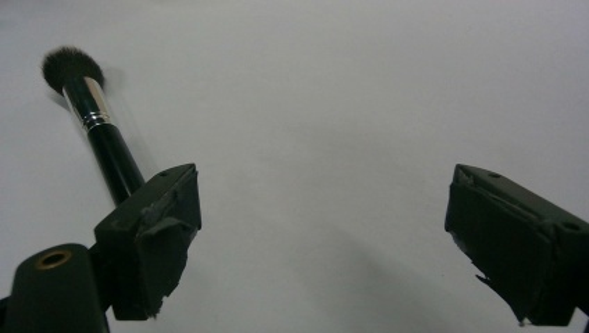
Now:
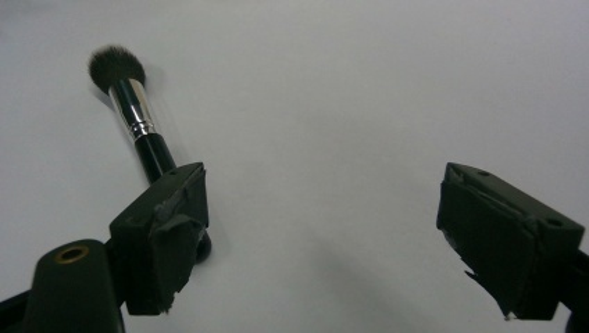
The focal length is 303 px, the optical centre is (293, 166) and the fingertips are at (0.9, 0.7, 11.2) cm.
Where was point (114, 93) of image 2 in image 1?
[68, 91]
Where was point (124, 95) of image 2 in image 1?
[78, 91]
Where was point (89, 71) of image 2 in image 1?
[42, 73]
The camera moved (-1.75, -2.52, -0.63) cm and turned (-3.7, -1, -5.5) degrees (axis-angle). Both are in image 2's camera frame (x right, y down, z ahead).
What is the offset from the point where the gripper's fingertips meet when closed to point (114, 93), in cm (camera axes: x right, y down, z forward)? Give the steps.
In image 1: (68, 91)
Lens distortion: small
With the camera's turn undone = (68, 91) rotated by (3.7, 1, 5.5) degrees = (81, 50)
Shift in y = 50 - 93 = -43 px
Pixels from centre = 50 - 166 = -116 px
Depth = (focal length × move down - pixels from centre × move ahead) / shift = (303 × (-2.52) - (-116) × (-0.63)) / (-43) = (-763.56 - 73.08) / (-43) = -836.64 / (-43) = 19.5 cm
Right of the camera ≈ -11.7 cm
Down from the camera ≈ -4.7 cm
From the fingertips = (right, down, depth) - fingertips = (-11.7, -4.7, 19.5) - (0.9, 0.7, 11.2) = (-12.6, -5.4, 8.3) cm
Between the fingers? no
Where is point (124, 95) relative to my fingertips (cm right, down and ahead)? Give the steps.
In image 1: (78, 91)
Lens distortion: small
With the camera's turn undone = (78, 91) rotated by (3.7, 1, 5.5) degrees = (91, 51)
Shift in y = 51 - 95 = -44 px
Pixels from centre = 51 - 166 = -115 px
Depth = (focal length × move down - pixels from centre × move ahead) / shift = (303 × (-2.52) - (-115) × (-0.63)) / (-44) = (-763.56 - 72.45) / (-44) = -836.01 / (-44) = 19.0 cm
Right of the camera = (x - centre x) × depth / focal length = (124 - 293) × 19.0 / 303 = -10.6 cm
Down from the camera = (y - centre y) × depth / focal length = (95 - 166) × 19.0 / 303 = -4.5 cm
From the fingertips = (right, down, depth) - fingertips = (-10.6, -4.5, 19.0) - (0.9, 0.7, 11.2) = (-11.5, -5.2, 7.8) cm
Between the fingers? no
